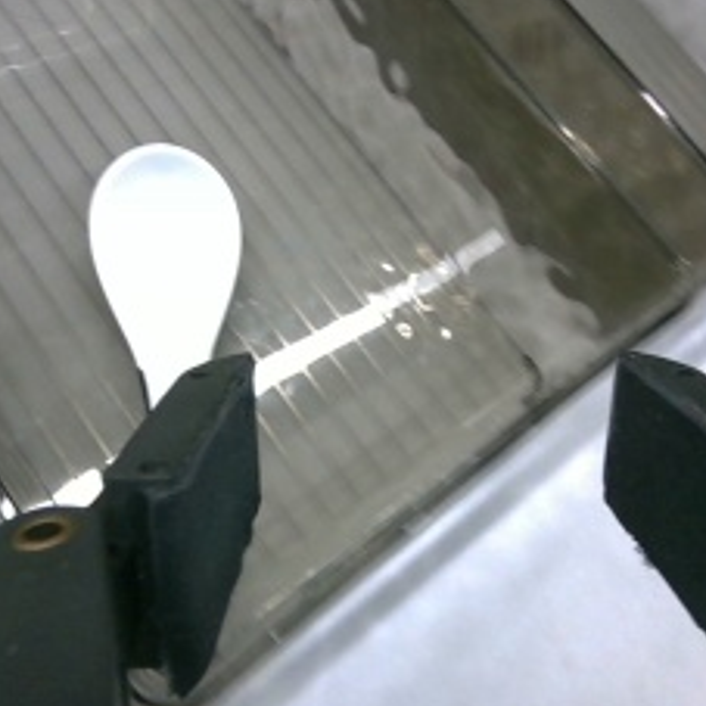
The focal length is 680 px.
- For the white spoon near (166, 225), is its width over 80 mm? Write 1 for yes and 0 for no.
- 0
- What's your best estimate of how long the white spoon near (166, 225) is?
- 62 mm.
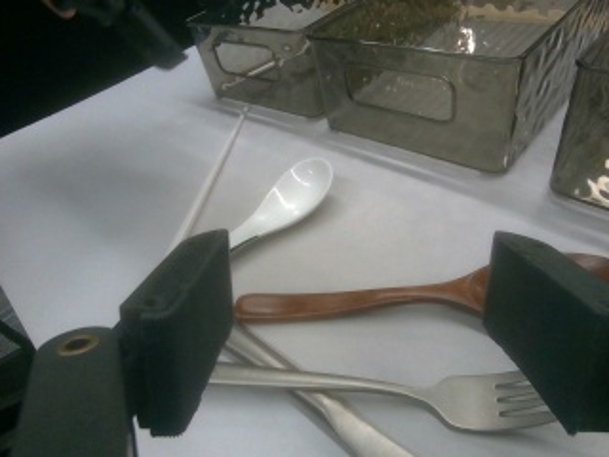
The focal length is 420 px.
- What's your best estimate of how long the white ceramic spoon near (297, 193) is?
- 73 mm.
